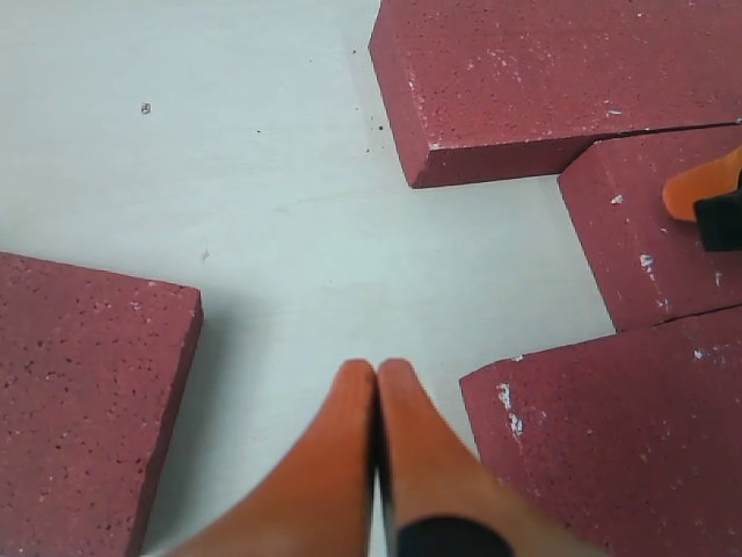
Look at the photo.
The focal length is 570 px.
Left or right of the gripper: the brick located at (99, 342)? Left
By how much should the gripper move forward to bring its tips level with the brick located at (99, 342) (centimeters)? 12.3 cm
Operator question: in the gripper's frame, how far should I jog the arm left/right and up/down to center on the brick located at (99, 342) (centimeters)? Left 12.1 cm, down 5.5 cm
